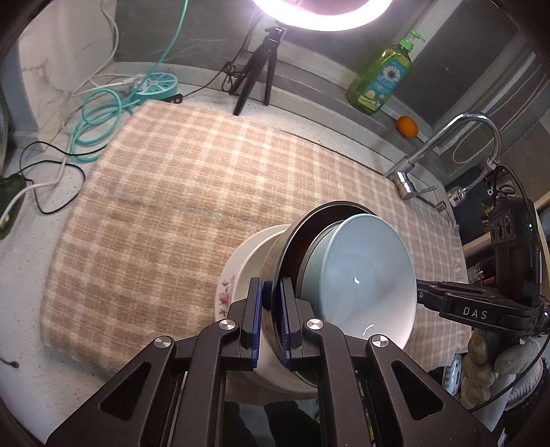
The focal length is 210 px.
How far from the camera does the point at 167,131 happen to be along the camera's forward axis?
288mm

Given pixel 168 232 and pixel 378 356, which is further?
pixel 168 232

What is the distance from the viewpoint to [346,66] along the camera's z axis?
444mm

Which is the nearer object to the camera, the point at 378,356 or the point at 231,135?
the point at 378,356

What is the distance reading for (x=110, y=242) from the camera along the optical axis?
0.200m

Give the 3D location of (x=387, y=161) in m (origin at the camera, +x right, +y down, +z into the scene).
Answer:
(0.362, -0.207, 0.558)

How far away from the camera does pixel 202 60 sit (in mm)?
362

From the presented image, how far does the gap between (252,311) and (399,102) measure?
2.575ft

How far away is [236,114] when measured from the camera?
0.402 meters

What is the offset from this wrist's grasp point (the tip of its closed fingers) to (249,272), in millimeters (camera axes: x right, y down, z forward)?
(-20, 7, 66)

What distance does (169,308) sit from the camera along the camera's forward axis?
19.9 centimetres

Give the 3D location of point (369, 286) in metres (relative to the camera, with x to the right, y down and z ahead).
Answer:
(0.074, 0.044, 0.142)

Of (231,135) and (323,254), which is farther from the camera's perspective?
(231,135)

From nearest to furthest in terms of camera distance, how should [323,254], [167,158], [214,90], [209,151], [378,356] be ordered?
[378,356] → [323,254] → [167,158] → [209,151] → [214,90]

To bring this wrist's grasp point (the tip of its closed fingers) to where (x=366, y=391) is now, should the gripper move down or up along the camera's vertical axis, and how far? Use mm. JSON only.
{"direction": "down", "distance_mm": 25}

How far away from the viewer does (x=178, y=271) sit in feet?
0.720

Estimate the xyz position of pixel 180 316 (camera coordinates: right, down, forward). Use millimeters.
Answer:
(-98, 95, 200)

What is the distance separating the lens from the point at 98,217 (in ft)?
0.667

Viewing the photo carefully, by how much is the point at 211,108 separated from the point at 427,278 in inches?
23.75

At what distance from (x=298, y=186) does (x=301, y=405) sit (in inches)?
12.70

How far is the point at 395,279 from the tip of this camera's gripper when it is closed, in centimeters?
10.4

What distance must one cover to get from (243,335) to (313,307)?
0.044 meters

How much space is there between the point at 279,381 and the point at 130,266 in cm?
19.8

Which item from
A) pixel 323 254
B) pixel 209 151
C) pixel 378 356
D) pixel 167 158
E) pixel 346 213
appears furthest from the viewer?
pixel 209 151

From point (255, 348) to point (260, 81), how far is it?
0.524m

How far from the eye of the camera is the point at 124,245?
206 mm

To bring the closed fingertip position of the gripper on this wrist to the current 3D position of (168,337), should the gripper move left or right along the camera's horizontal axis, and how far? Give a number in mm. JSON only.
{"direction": "left", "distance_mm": 39}
